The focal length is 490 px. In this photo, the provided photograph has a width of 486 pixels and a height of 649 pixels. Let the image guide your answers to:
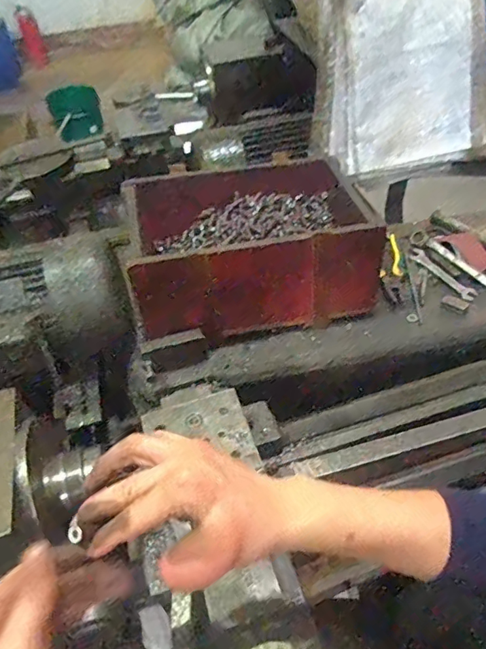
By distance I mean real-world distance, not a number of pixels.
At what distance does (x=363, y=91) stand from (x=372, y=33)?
0.261ft

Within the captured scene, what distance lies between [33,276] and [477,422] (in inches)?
24.41

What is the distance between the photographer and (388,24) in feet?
2.709

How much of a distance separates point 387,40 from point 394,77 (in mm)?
55

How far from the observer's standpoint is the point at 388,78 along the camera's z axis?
2.816ft

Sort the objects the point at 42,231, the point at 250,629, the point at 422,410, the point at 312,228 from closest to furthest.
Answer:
the point at 250,629
the point at 422,410
the point at 312,228
the point at 42,231

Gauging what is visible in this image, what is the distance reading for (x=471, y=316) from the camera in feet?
2.547

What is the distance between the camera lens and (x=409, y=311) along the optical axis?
2.601 feet

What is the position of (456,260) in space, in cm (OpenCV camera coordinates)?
(37.4, -11.0, 85.2)

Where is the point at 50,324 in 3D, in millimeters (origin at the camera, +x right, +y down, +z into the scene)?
(-267, 4, 704)

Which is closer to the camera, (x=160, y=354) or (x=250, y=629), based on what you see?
(x=250, y=629)

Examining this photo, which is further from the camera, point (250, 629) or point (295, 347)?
point (295, 347)

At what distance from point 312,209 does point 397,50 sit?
0.931 ft

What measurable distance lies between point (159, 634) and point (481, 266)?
2.440 ft

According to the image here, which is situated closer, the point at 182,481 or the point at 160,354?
the point at 182,481

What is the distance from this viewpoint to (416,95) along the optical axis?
0.874 m

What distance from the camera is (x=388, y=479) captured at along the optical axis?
0.571 meters

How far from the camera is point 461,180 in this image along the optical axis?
1.844 m

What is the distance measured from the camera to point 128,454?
1.066ft

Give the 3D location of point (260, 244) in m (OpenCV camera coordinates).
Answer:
(0.028, -0.120, 0.775)

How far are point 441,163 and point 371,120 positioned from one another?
17.1 centimetres

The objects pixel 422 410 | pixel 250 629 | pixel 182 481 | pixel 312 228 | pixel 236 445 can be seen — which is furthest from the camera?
pixel 312 228

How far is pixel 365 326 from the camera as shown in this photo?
0.770 m
